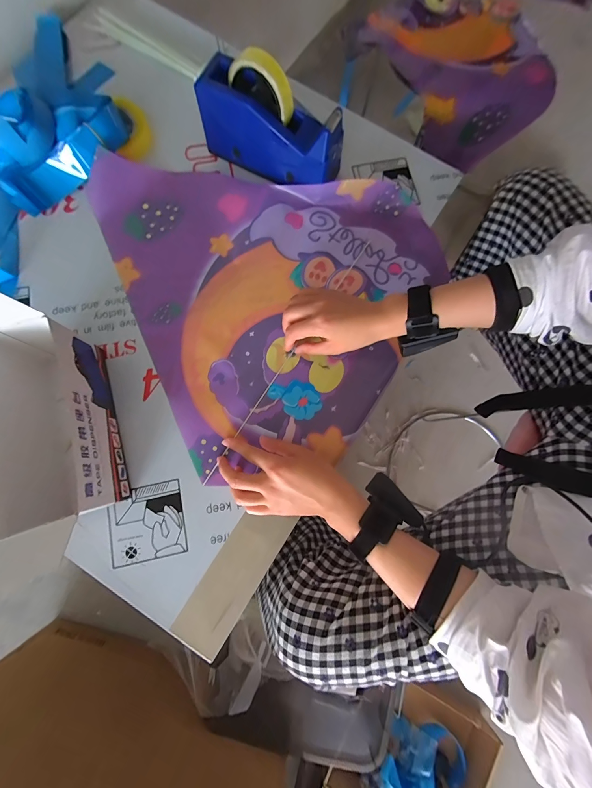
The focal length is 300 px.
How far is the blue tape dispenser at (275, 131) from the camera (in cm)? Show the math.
Endpoints: (198, 75), (335, 179)
Physical size: about 24.5 cm
Size in the image = sqrt((335 - 198)^2 + (179 - 75)^2) = 172 px
Depth = focal length * physical size / size in the image = 300 * 24.5 / 172 = 42.7 cm
